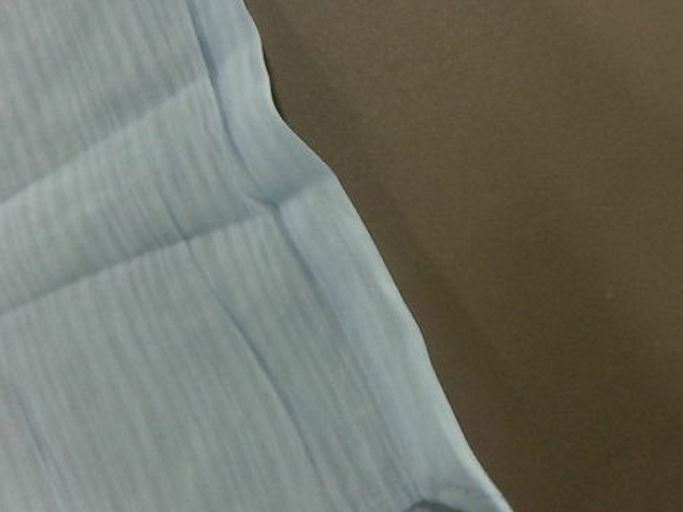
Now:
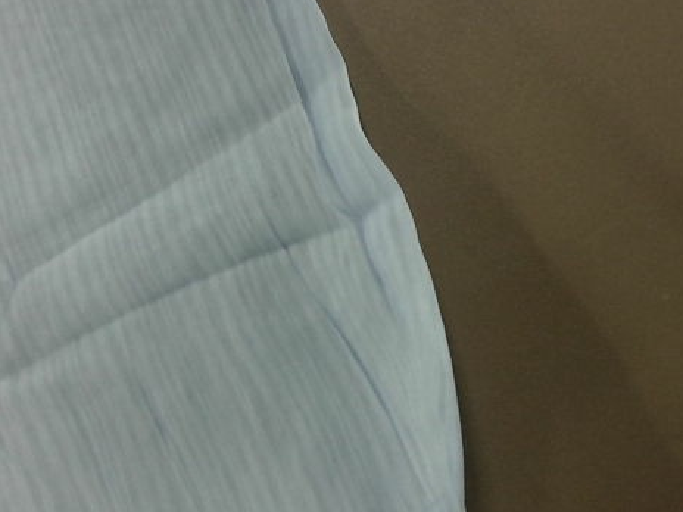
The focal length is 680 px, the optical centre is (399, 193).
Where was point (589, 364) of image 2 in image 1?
[523, 371]
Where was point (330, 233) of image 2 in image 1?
[239, 223]
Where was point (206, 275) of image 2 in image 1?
[96, 270]
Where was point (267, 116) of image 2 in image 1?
[170, 91]
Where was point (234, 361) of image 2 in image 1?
[125, 367]
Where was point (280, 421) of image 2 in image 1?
[174, 436]
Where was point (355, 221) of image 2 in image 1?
[271, 209]
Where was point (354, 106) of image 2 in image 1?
[266, 80]
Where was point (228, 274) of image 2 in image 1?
[121, 269]
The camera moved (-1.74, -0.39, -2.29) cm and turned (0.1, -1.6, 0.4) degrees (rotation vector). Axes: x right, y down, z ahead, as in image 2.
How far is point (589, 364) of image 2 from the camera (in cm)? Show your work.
Match in image 1: (523, 371)
Lens distortion: small
With the camera's turn undone = (523, 371) rotated by (-0.1, 1.6, -0.4) degrees = (544, 372)
Disparity in x = 544 − 589 = -45 px
Pixels from centre = 544 − 399 = 145 px
Depth = (focal length × move right − pixels from centre × move ahead) / disparity = (680 × (-1.74) − 145 × (-2.29)) / (-45) = (-1183.2 − (-332.05)) / (-45) = -851.15 / (-45) = 18.9 cm
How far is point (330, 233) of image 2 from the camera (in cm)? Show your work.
Match in image 1: (239, 223)
Lens distortion: small
With the camera's turn undone = (239, 223) rotated by (-0.1, 1.6, -0.4) degrees = (259, 225)
Disparity in x = 259 − 330 = -71 px
Pixels from centre = 259 − 399 = -140 px
Depth = (focal length × move right − pixels from centre × move ahead) / disparity = (680 × (-1.74) − (-140) × (-2.29)) / (-71) = (-1183.2 − 320.6) / (-71) = -1503.8 / (-71) = 21.2 cm
